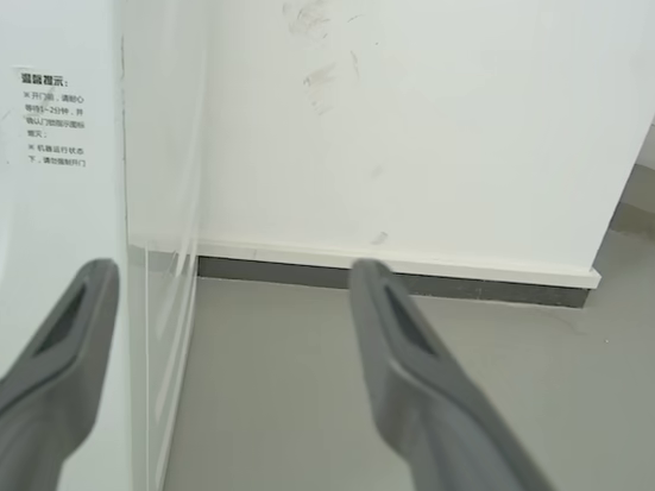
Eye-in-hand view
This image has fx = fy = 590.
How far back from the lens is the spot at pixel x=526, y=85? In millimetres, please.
908 mm

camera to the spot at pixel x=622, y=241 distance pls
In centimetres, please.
136.1 cm

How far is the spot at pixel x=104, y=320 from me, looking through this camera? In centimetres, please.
9.5 cm

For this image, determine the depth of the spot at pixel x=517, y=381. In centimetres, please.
92.5 cm

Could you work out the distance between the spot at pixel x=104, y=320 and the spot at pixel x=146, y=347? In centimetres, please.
34.1 cm

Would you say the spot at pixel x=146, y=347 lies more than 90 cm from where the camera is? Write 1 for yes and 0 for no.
0

